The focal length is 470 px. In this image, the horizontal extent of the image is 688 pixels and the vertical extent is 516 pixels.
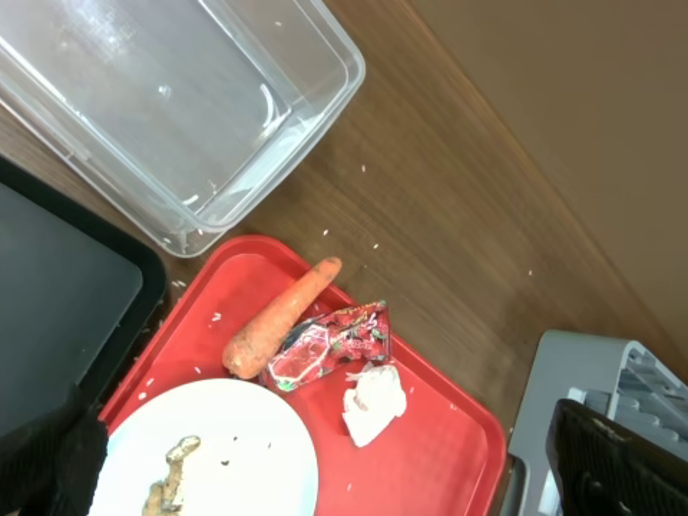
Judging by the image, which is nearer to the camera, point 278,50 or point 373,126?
point 278,50

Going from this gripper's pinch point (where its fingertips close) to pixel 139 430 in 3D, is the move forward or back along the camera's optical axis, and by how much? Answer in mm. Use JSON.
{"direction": "forward", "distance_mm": 234}

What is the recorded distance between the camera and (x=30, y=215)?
1.009 feet

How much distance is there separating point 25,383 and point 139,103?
0.714 ft

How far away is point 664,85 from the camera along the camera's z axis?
0.464 metres

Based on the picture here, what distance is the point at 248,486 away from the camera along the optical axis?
1.223 feet

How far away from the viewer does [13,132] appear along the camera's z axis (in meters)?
0.308

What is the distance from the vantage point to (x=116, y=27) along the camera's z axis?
1.143 feet

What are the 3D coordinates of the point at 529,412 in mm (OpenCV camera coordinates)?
(223, 186, 566)

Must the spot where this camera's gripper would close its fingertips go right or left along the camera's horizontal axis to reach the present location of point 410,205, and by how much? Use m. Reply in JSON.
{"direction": "right", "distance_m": 0.076}

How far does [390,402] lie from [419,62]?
36.8 centimetres

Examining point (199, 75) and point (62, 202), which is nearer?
point (62, 202)

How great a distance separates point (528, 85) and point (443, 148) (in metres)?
0.122

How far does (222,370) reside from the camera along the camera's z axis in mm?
373

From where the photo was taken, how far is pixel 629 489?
0.072 metres

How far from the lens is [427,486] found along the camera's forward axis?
0.484 metres

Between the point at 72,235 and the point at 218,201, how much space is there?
0.113m

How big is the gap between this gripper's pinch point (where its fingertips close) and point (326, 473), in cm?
36.3

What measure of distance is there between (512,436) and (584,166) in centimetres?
34.7

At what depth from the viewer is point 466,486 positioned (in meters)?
0.515

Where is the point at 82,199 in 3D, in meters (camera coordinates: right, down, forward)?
(-0.190, -0.042, 0.329)

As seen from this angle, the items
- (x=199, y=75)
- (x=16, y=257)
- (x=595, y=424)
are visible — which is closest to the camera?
(x=595, y=424)

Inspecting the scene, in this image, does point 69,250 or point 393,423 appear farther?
point 393,423

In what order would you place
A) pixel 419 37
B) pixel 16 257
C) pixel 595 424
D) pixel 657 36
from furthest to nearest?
pixel 419 37, pixel 657 36, pixel 16 257, pixel 595 424

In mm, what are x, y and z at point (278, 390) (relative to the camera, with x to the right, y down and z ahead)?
(-56, 114, 397)

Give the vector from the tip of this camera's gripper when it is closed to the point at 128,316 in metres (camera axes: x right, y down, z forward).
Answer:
(-0.154, 0.009, 0.240)

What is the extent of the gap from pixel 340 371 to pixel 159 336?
17.1cm
